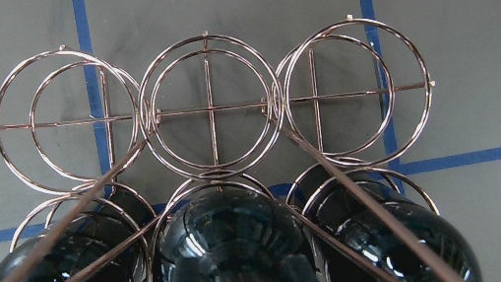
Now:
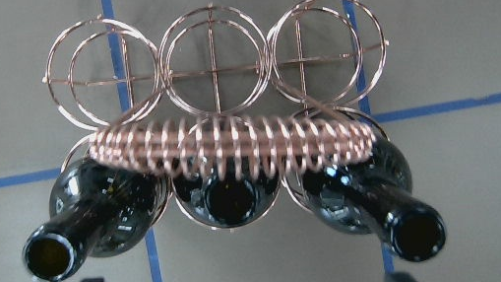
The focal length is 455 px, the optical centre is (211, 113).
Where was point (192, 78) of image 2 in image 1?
[184, 118]
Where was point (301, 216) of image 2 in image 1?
out of view
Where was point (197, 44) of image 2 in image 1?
[190, 76]
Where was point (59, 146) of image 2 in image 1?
[23, 200]
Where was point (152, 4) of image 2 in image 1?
[136, 29]
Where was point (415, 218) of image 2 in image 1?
out of view
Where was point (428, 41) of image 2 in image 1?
[469, 75]
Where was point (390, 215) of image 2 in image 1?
out of view
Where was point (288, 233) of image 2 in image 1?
out of view
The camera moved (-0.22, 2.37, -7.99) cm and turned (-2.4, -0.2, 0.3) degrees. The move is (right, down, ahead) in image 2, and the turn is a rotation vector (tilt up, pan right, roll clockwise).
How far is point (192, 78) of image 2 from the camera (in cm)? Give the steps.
Same point in image 1: (184, 118)
Lens distortion: small
Corrected for the turn = (184, 118) rotated by (2.4, 0.2, -0.3) degrees = (186, 99)
Shift in y = 99 - 78 = 21 px
Pixels from centre = 99 - 113 = -14 px
Depth = (focal length * move down - pixels from centre * move ahead) / shift = (455 * 2.37 - (-14) * (-7.99)) / 21 = (1078.35 - 111.86) / 21 = 966.49 / 21 = 46.0 cm
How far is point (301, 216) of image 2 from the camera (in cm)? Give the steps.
Same point in image 1: out of view, so can't triangulate
Depth ~ 46.6 cm
